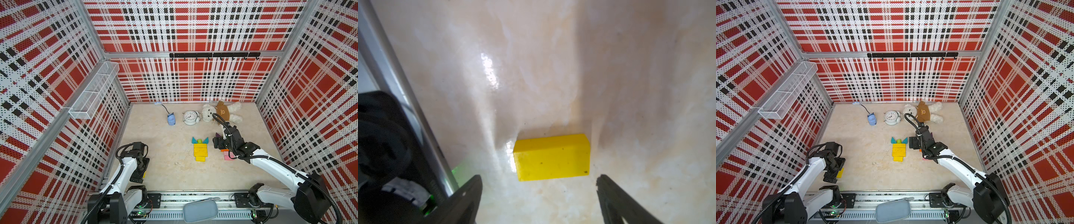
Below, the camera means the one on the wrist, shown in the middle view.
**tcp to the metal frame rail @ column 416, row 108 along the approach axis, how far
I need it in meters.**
0.031

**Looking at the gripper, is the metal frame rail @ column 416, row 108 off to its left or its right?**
left

